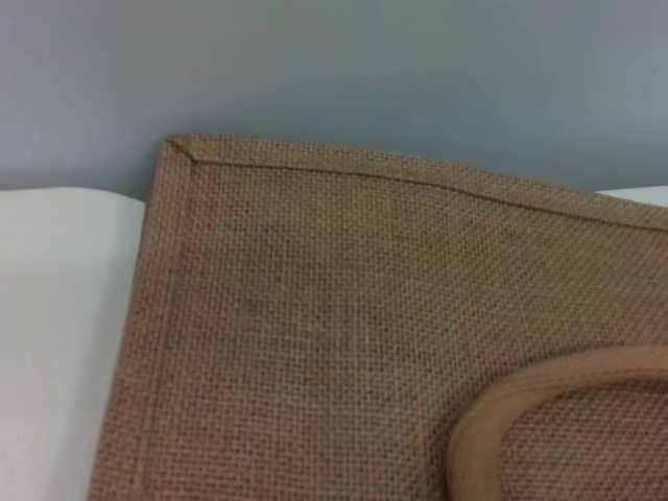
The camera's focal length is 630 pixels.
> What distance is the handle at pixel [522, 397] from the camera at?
210 mm
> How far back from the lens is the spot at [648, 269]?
266 mm
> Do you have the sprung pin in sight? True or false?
False
